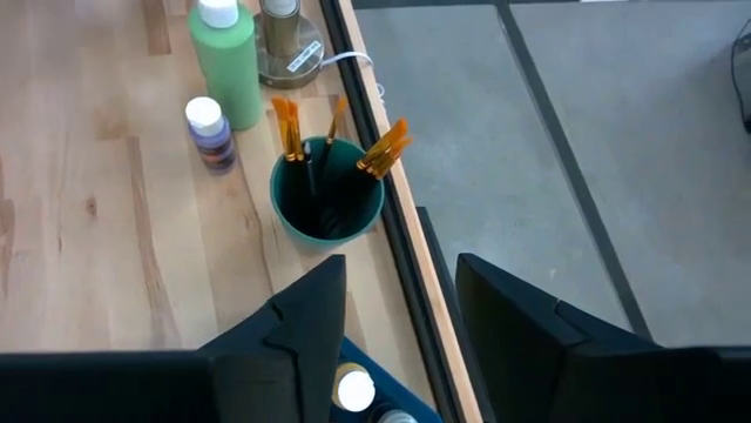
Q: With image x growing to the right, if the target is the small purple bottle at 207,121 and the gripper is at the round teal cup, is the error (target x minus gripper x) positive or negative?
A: Negative
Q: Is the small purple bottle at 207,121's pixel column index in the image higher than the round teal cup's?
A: No
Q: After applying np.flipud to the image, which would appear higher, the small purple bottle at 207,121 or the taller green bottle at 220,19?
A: The small purple bottle
